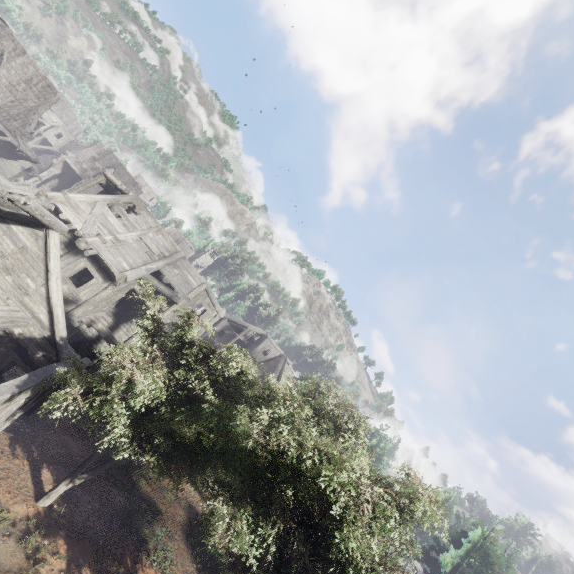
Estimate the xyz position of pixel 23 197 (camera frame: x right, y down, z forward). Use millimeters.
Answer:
(-7394, -2518, 9210)

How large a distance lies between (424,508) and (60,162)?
51655 millimetres

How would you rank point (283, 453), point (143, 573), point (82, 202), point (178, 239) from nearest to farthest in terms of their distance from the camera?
point (283, 453), point (143, 573), point (82, 202), point (178, 239)

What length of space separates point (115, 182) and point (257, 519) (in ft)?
65.9

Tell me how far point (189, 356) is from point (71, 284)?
888 cm

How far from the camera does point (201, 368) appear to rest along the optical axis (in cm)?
1019

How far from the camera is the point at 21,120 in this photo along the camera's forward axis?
27007mm

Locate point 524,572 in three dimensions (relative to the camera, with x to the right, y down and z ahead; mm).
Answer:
(56124, 67408, 74450)

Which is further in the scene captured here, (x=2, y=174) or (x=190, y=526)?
(x=2, y=174)

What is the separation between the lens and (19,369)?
16477 millimetres

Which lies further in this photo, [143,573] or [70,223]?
[70,223]

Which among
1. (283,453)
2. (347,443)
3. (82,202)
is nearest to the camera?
(283,453)

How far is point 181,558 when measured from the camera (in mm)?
12700

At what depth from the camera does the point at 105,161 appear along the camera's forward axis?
48020 millimetres

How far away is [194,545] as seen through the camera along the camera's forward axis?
14.2 meters

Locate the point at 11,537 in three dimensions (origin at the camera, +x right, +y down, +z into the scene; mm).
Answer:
(-7434, 6767, 8956)

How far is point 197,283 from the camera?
20771 mm

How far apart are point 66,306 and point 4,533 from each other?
895 cm

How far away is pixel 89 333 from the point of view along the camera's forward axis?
1959cm

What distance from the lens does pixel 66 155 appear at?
137ft

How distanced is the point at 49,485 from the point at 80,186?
16.2 meters

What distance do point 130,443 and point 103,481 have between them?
6.19 m

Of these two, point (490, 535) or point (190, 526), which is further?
point (490, 535)
